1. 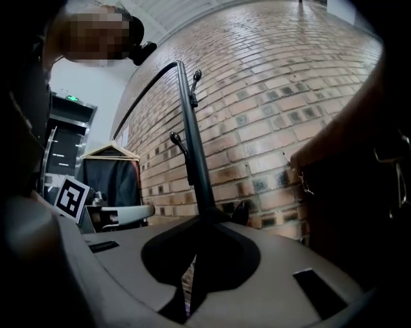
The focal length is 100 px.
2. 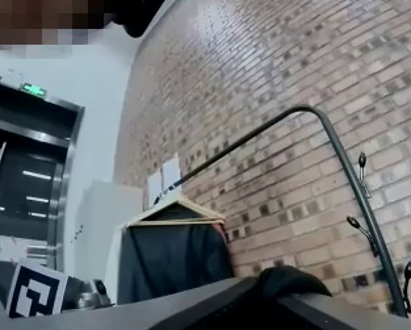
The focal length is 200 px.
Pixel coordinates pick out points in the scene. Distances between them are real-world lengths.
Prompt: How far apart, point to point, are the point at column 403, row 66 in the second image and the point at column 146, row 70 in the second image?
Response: 301.3 cm

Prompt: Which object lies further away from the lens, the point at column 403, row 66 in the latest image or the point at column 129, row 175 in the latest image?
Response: The point at column 129, row 175 in the latest image

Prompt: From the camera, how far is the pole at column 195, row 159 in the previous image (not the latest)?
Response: 14.2 cm

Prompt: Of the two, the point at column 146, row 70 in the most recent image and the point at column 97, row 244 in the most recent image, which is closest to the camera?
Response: The point at column 97, row 244 in the most recent image

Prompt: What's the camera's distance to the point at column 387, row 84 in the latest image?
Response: 52.0 cm

